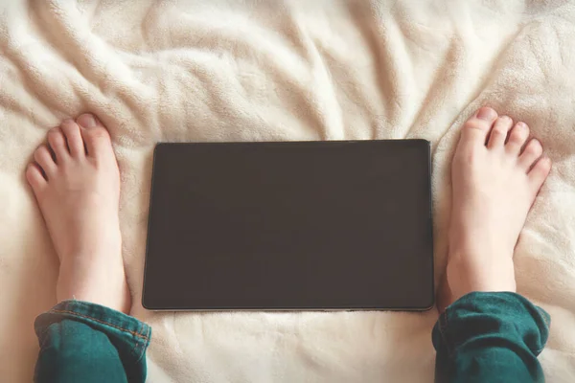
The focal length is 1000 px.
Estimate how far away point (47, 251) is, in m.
0.891
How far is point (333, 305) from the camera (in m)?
0.848
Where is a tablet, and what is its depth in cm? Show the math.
Pixel: (291, 226)
Endpoints: (148, 232), (429, 223)
Apparent size = sqrt((429 - 148)^2 + (232 - 223)^2) = 281 px
True size ≈ 24.5 cm
Depth = focal length * true size / apparent size = 1000 * 24.5 / 281 = 87.2 cm
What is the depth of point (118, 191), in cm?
90.0
